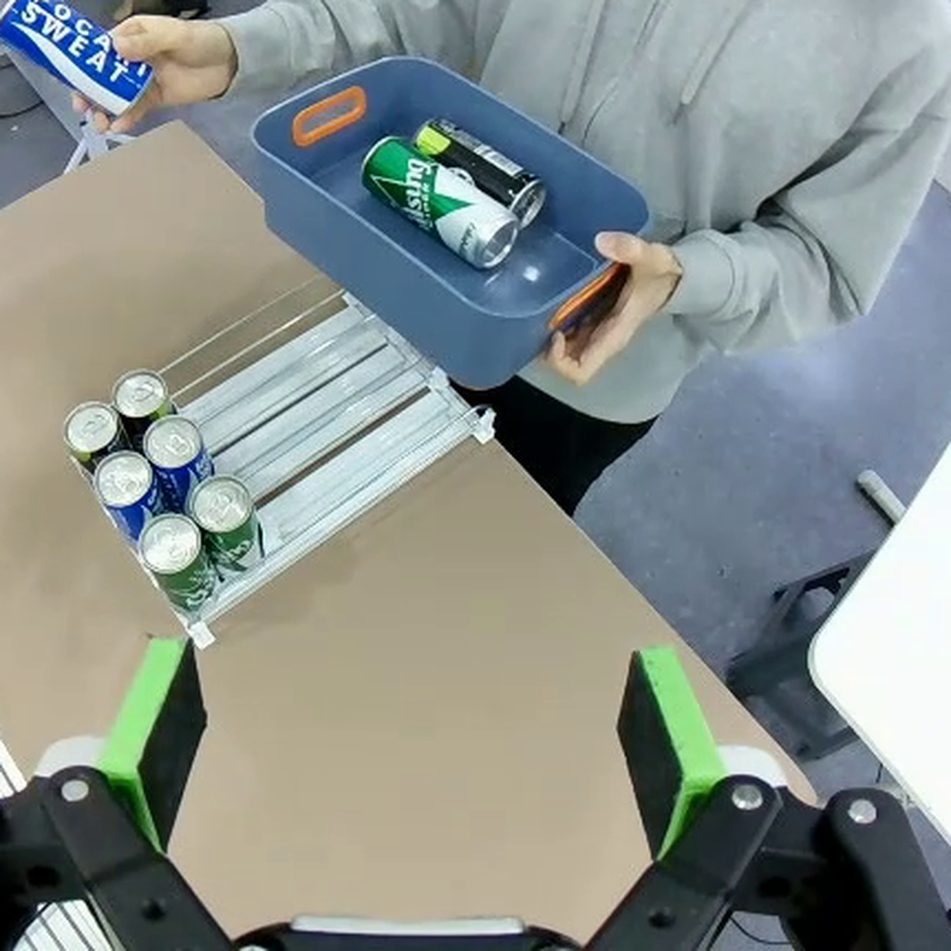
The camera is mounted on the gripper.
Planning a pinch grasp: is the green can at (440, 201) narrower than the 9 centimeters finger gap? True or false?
true
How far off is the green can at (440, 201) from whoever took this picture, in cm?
Depth: 60.0 centimeters.
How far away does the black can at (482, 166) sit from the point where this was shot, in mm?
It's about 613 millimeters away.
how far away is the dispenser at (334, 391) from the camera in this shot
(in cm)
About 86.1 centimeters from the camera.
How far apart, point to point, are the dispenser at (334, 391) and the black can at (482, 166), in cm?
My estimate is 32.9 centimeters.
